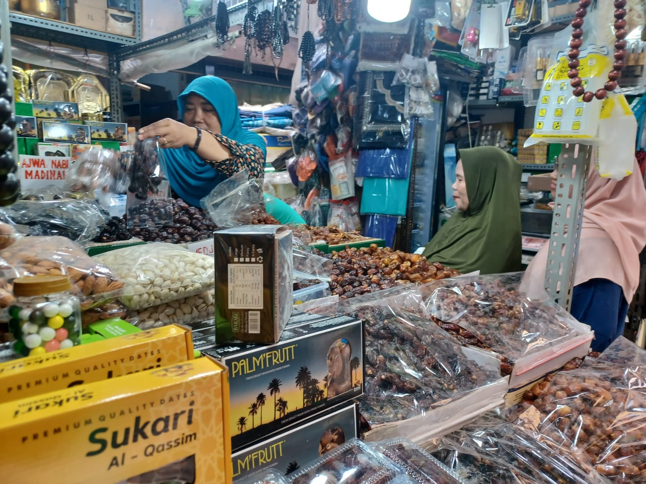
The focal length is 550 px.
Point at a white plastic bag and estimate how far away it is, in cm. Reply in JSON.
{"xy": [616, 138], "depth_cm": 109.6}
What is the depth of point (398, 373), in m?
0.91
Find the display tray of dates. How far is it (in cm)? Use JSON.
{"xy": [506, 322], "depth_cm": 111.7}
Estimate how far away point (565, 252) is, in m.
1.18
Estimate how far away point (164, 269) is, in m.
0.87
